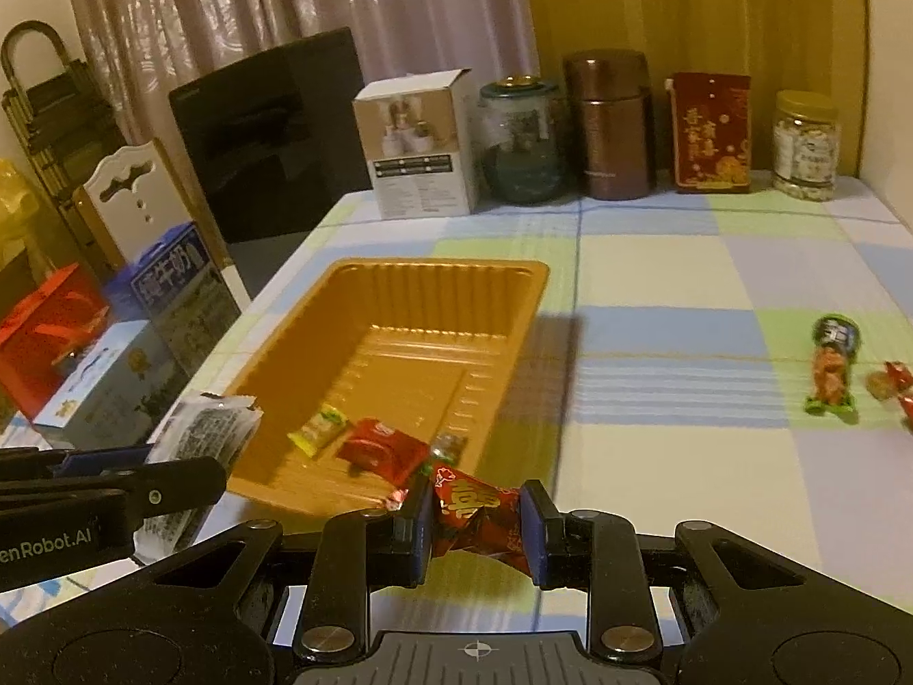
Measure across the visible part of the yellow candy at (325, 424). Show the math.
Physical span ≈ 4.5 cm
Edges: (298, 449), (340, 411)
Span in pixels = √((340 - 298)² + (449 - 411)²) = 57 px
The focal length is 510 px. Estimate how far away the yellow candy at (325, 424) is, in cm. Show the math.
Distance from the camera = focal length · physical span / span in pixels = 510 · 4.5 / 57 = 40.3 cm
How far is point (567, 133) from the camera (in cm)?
61.6
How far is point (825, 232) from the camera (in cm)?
49.8
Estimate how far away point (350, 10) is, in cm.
129.7
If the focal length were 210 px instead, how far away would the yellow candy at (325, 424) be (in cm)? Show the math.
Distance from the camera = focal length · physical span / span in pixels = 210 · 4.5 / 57 = 16.6 cm
